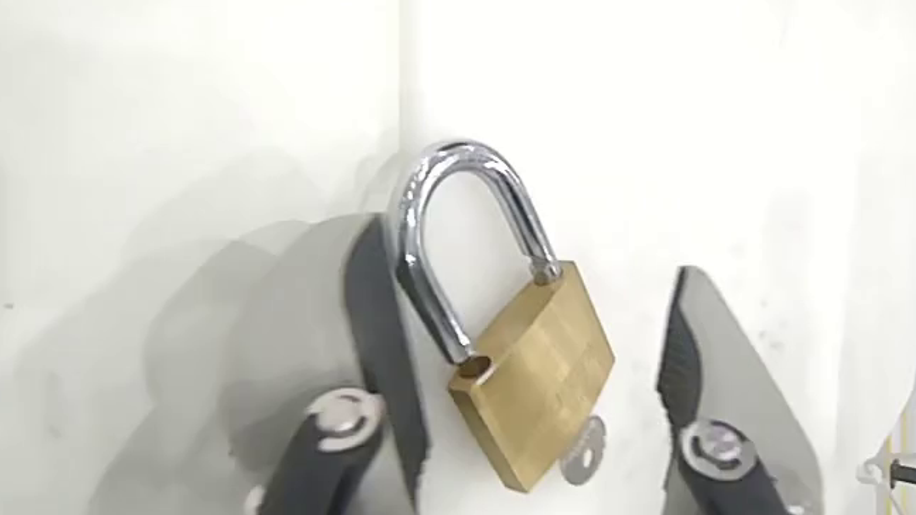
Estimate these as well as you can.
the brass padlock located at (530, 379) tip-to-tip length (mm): 77
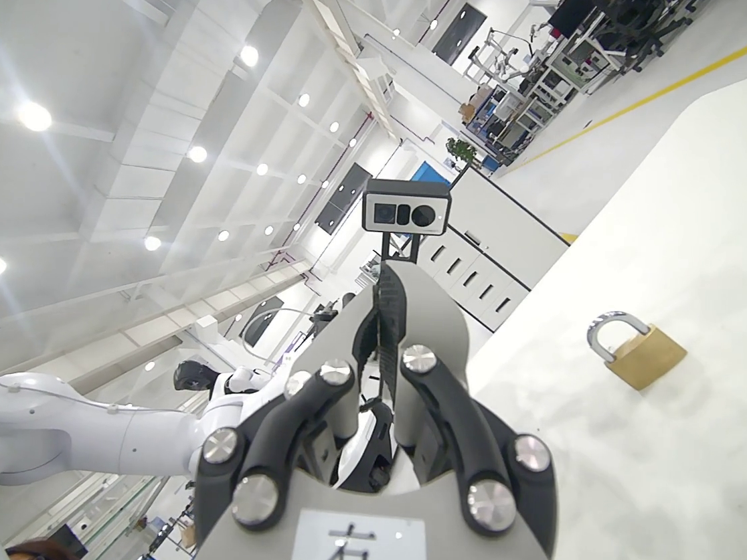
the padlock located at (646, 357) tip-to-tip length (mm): 64
